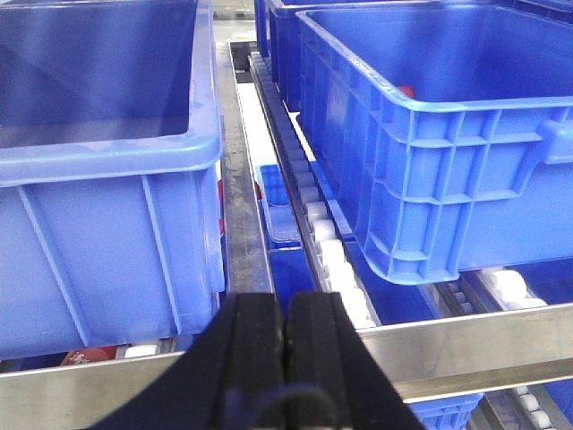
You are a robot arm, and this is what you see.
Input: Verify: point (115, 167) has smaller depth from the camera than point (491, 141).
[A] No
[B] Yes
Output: B
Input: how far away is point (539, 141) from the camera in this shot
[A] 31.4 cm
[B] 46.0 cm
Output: A
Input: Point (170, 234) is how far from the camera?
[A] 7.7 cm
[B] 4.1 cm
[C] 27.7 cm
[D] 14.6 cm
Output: C
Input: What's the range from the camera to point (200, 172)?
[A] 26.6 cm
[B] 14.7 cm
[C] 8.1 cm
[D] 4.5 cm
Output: A
